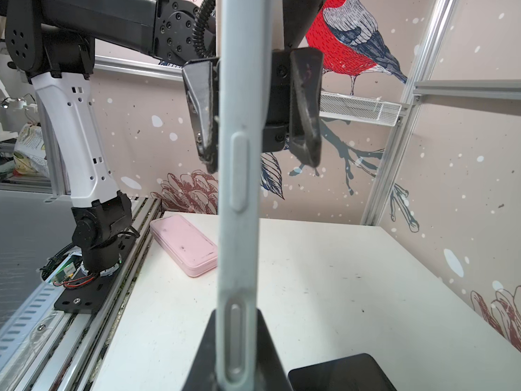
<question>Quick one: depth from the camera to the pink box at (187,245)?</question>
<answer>I'd estimate 53.7 centimeters.</answer>
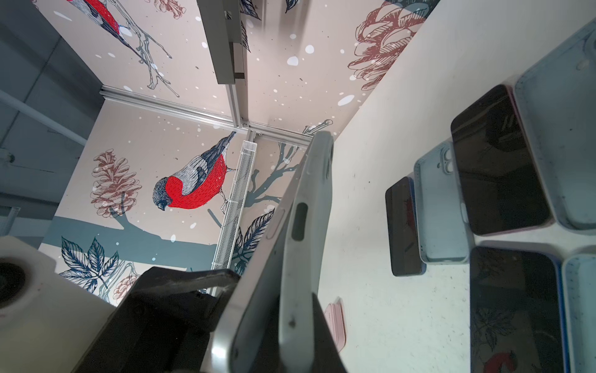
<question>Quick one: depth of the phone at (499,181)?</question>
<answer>I'd estimate 21.4 centimeters.</answer>
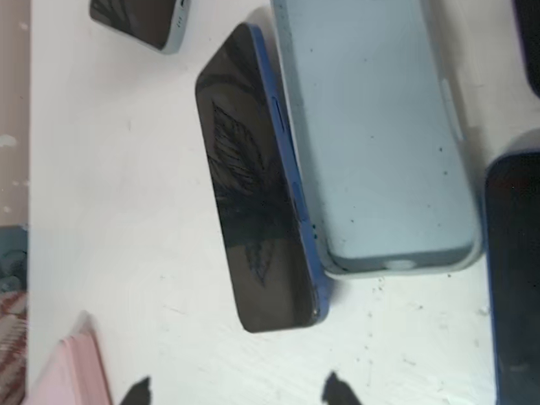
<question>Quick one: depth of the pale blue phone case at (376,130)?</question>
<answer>I'd estimate 18.9 centimeters.</answer>
